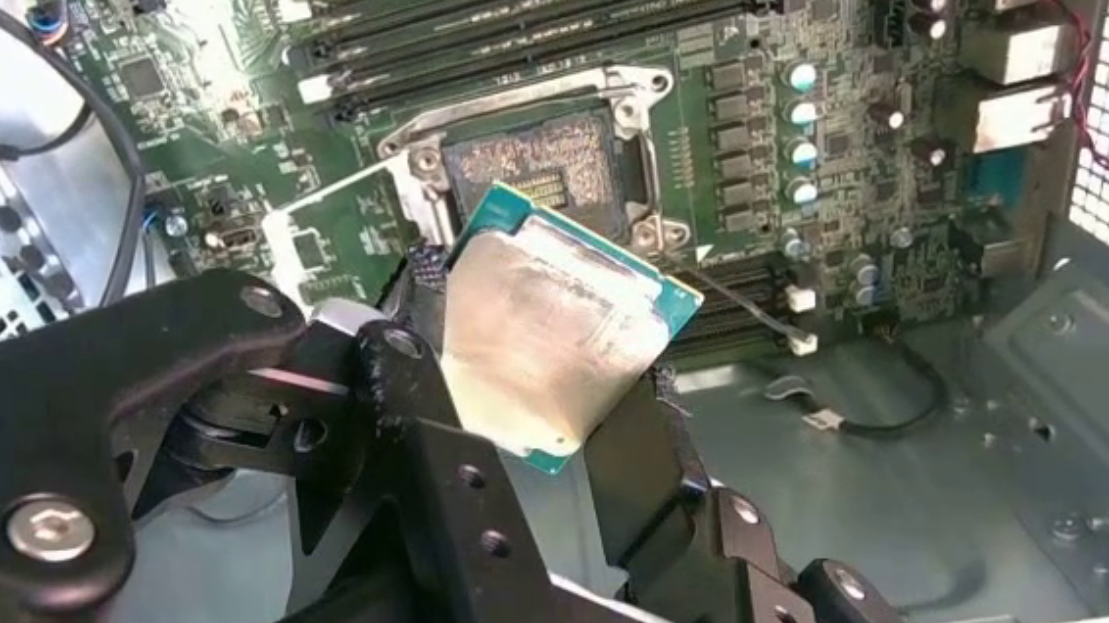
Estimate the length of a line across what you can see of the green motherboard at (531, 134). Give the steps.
Real size ≈ 27.9 cm
Edge pixels: (136, 134), (939, 134)
Apparent size = 939 - 136 = 803 px
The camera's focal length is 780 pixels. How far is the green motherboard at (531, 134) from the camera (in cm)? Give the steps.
Depth = focal length × real size / apparent size = 780 × 27.9 / 803 = 27.1 cm
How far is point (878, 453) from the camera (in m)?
0.268
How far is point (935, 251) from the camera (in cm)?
29.3
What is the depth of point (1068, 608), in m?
0.202
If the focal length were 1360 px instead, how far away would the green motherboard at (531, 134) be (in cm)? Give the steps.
Depth = focal length × real size / apparent size = 1360 × 27.9 / 803 = 47.3 cm
